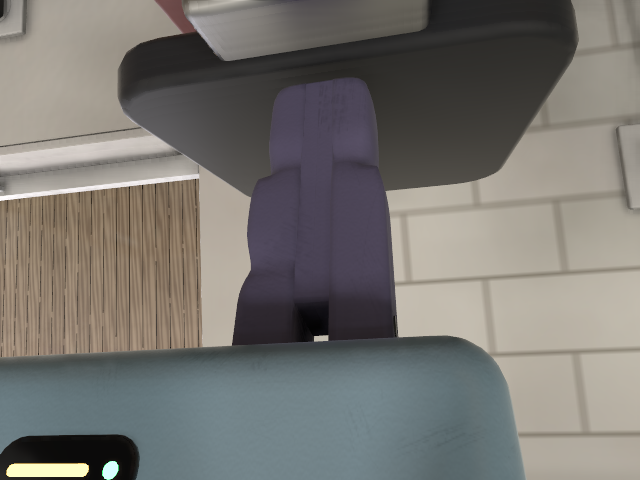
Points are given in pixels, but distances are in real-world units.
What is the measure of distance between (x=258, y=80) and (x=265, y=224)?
46 millimetres

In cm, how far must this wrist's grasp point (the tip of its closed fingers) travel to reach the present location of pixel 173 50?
3.9

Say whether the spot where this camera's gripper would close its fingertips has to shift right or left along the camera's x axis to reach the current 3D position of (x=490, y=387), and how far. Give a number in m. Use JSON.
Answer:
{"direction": "right", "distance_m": 0.019}

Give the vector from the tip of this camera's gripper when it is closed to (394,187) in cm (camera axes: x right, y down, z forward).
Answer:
(3.5, 0.6, 11.5)

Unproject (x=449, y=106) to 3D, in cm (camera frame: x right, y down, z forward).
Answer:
(3.7, -3.9, 13.8)

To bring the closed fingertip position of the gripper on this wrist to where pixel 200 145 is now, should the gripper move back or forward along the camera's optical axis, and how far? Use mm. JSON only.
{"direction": "forward", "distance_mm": 44}

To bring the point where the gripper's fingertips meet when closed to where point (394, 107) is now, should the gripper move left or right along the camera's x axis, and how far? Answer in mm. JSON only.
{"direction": "right", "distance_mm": 21}

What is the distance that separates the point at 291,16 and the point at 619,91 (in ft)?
1.646

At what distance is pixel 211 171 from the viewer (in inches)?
7.38

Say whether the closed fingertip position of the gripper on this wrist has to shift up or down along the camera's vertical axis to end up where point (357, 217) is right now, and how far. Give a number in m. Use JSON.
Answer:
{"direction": "down", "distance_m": 0.028}

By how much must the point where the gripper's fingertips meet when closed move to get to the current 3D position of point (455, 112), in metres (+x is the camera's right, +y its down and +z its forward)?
(0.040, -0.006, 0.028)

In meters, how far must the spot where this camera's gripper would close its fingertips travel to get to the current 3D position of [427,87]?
0.031

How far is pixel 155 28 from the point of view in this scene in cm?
59.5

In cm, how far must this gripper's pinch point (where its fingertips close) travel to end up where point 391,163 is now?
8.1

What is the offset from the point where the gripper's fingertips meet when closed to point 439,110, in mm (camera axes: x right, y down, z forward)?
(35, -6, 26)

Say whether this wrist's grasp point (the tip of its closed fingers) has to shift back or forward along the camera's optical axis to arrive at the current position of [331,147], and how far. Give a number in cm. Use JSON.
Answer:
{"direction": "back", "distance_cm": 1.9}

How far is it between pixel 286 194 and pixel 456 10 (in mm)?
56

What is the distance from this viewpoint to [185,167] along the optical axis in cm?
64.0

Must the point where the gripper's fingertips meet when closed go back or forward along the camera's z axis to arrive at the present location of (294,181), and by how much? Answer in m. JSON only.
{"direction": "back", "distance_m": 0.023}

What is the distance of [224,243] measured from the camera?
0.541 meters
